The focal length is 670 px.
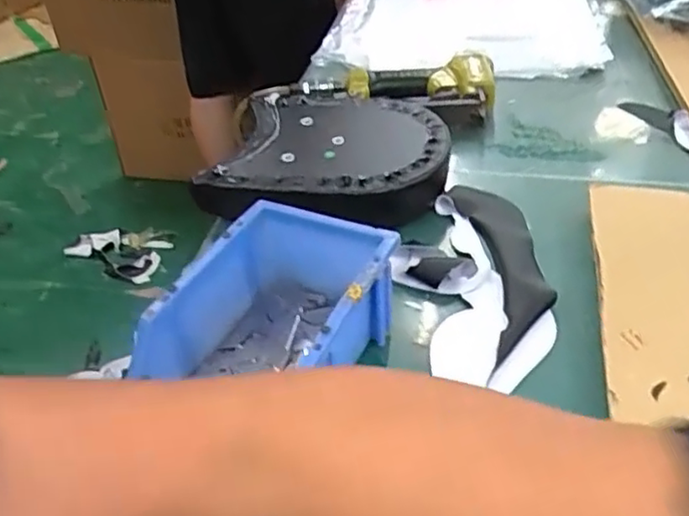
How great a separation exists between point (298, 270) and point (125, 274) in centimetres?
130.0

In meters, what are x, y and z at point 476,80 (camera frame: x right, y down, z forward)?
(0.150, -0.203, 0.755)

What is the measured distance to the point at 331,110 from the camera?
68.3cm

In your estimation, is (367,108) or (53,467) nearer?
(53,467)

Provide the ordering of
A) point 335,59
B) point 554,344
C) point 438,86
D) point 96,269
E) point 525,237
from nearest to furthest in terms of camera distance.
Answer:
1. point 554,344
2. point 525,237
3. point 438,86
4. point 335,59
5. point 96,269

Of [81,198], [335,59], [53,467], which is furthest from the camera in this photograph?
[81,198]

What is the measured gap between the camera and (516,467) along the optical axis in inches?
8.43

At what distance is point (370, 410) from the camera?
237mm

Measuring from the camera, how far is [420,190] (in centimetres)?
58.7

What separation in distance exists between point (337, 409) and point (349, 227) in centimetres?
26.3

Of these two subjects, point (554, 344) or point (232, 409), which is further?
point (554, 344)

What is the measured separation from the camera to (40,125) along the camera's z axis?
8.037 feet

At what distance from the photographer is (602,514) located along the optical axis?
7.88 inches

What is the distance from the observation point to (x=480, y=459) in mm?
218

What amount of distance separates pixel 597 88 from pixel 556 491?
727mm

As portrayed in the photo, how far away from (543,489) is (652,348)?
0.941ft

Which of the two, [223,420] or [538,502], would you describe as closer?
[538,502]

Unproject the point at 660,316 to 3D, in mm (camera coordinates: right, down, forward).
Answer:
(223, 41, 468)

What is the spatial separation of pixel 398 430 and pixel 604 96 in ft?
2.36

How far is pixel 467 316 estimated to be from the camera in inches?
19.79

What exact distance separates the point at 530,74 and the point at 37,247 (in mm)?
1459

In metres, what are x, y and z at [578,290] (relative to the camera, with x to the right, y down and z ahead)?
(0.184, 0.026, 0.521)

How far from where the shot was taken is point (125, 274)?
1.72 meters
